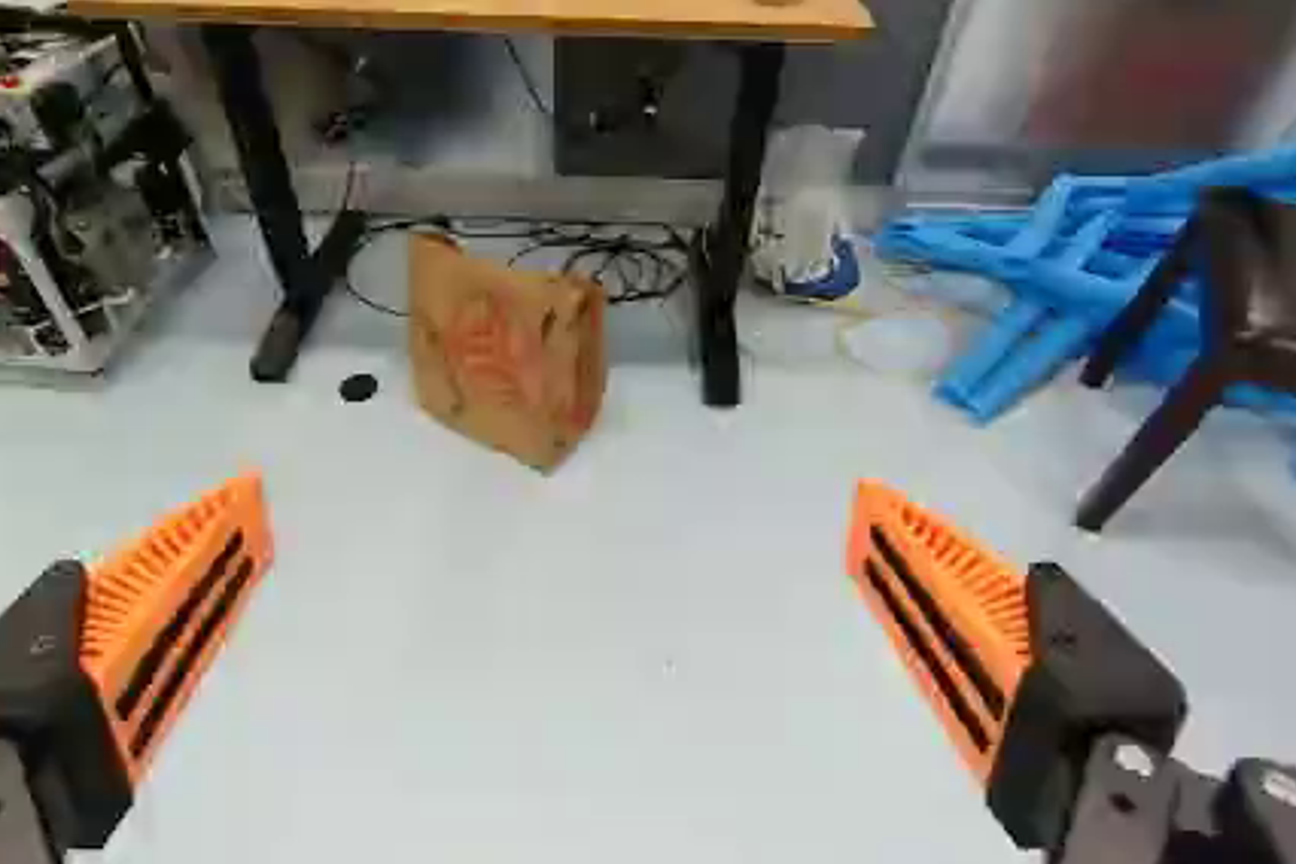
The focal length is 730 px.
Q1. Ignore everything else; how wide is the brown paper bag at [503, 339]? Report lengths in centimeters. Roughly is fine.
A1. 36 cm.

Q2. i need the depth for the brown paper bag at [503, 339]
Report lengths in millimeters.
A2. 1212 mm.

